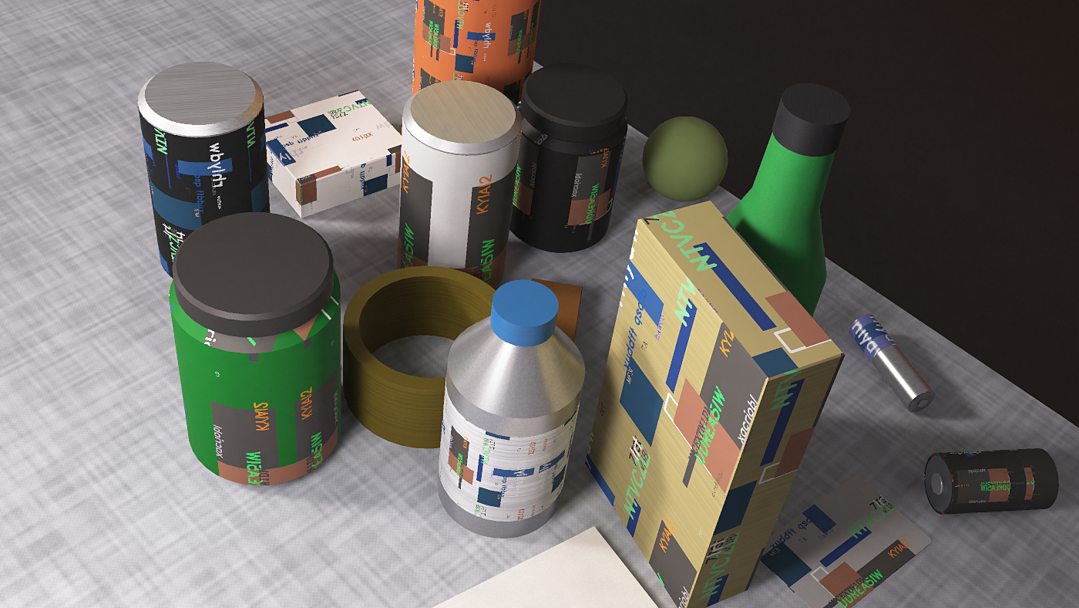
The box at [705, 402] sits 539 mm from the camera.
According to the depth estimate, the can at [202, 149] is 658 mm from the camera.
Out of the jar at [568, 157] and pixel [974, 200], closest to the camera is the jar at [568, 157].
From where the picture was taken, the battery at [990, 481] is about 659 mm away.
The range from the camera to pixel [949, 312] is 1727 mm.
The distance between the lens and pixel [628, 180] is 853 mm.
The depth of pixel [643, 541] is 633 mm.
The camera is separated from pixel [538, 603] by 606 mm.
